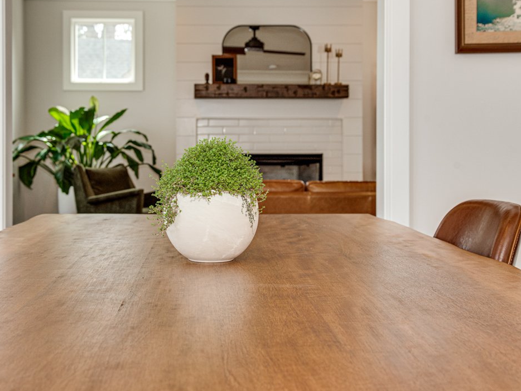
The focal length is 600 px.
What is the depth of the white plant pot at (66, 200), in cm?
596.1
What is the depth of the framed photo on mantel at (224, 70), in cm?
635.5
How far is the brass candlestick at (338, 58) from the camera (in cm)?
636.7
